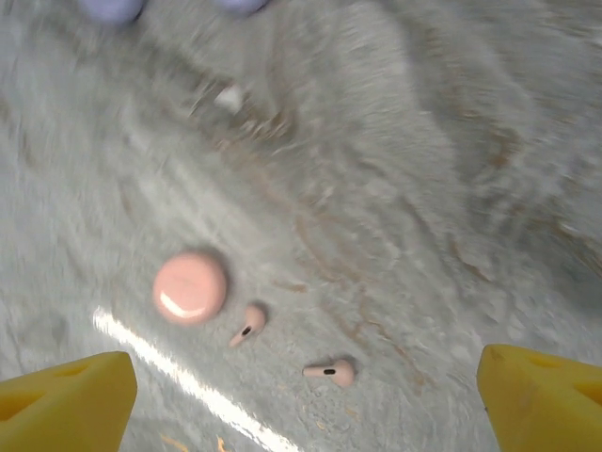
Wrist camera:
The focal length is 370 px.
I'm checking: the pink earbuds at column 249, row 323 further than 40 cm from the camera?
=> no
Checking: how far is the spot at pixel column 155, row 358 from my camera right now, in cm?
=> 25.6 cm
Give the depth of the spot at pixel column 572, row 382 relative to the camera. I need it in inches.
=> 2.8 in
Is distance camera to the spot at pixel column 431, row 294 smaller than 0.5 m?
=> yes
